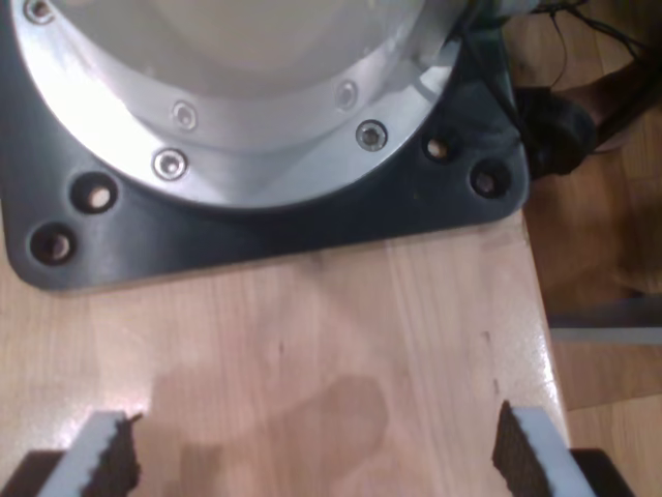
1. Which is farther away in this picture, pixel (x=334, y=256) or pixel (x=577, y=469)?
pixel (x=334, y=256)
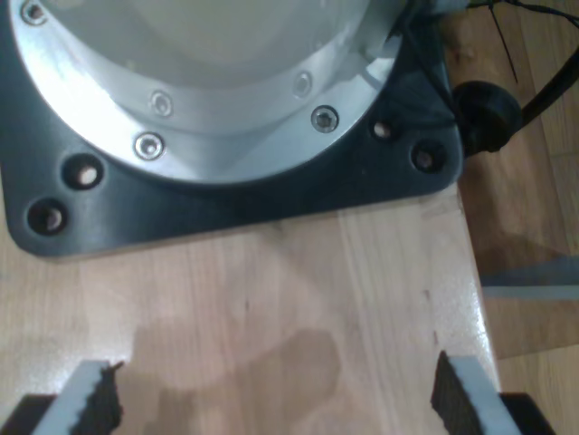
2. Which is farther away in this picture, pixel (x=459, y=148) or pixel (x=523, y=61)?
pixel (x=523, y=61)
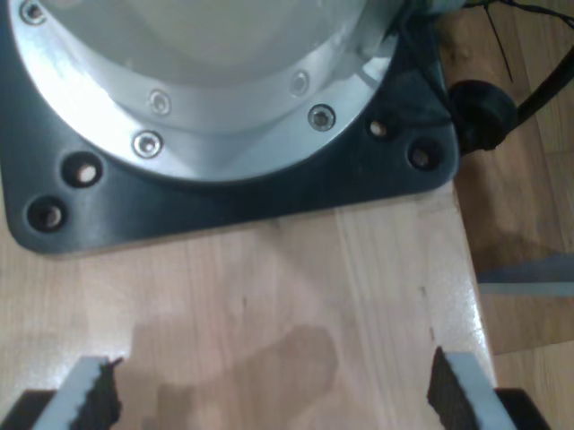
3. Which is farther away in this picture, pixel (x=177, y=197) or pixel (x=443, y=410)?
pixel (x=177, y=197)
